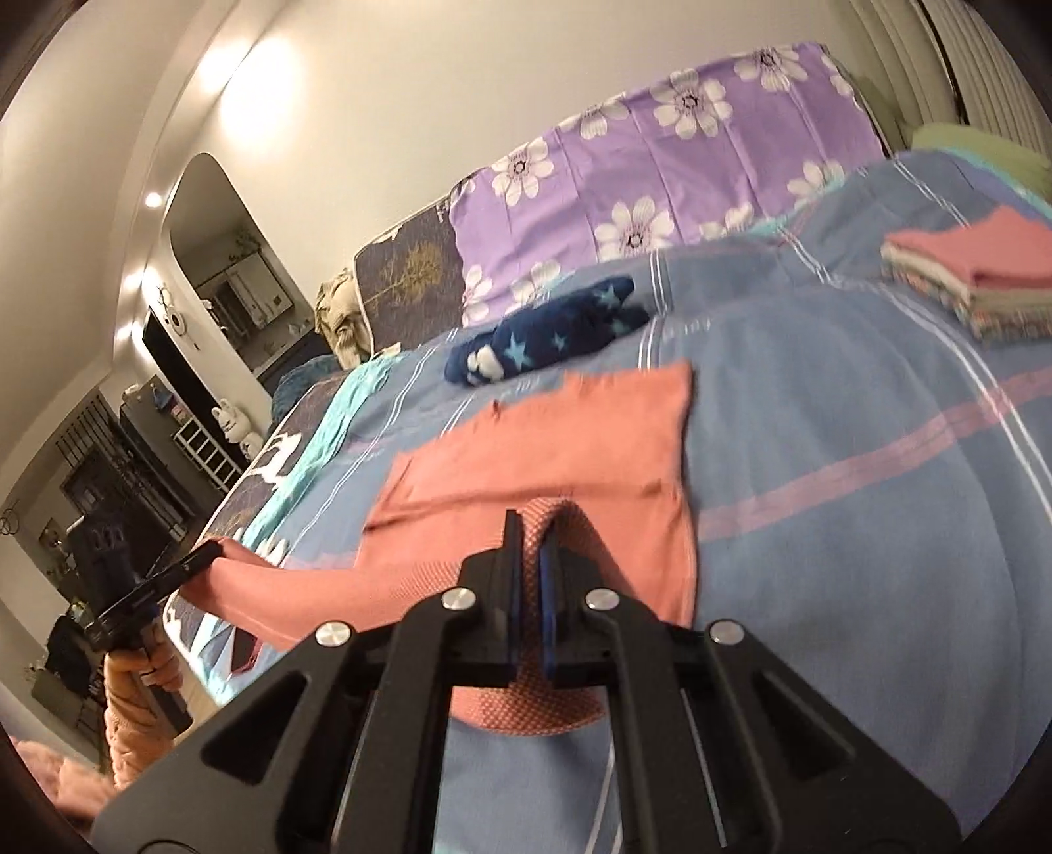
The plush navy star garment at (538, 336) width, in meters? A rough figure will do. About 0.09 meters, judging by the image.
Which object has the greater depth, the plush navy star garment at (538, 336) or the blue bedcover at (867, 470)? The plush navy star garment, I'd say.
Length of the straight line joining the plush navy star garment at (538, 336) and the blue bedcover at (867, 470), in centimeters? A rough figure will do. Just about 46 centimeters.
